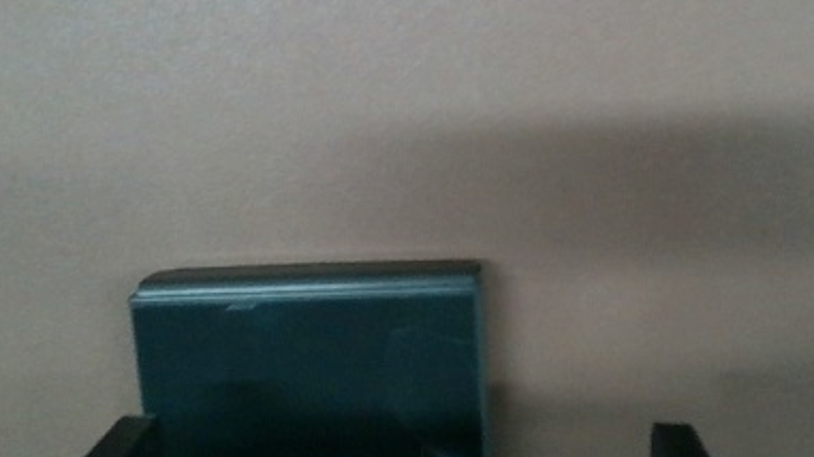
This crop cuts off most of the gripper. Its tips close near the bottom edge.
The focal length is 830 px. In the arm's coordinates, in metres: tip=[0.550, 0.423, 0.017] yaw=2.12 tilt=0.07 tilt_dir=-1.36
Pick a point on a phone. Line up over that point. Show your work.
Phone: pixel (325, 438)
Where the gripper would land: (415, 440)
Gap right in the picture ≈ -0.017 m
Gap up in the picture ≈ 0.000 m
Picture right, in the arm's axes = (cos(yaw), sin(yaw)) = (cos(2.12), sin(2.12)) = (-0.522, 0.853)
Picture up, in the arm's axes = (-sin(yaw), cos(yaw)) = (-0.853, -0.522)
Move = gap right · picture right + gap up · picture up = -0.017 · (-0.522, 0.853) + 0.000 · (-0.853, -0.522) = (0.009, -0.015) m
Target = tip + move = (0.550, 0.423) + (0.009, -0.015) = (0.559, 0.408) m
Distance to move = √(0.009² + (-0.015)²) = 0.017 m
Lined up to begin with (within 0.02 m)? 0.017 < 0.02, so yes
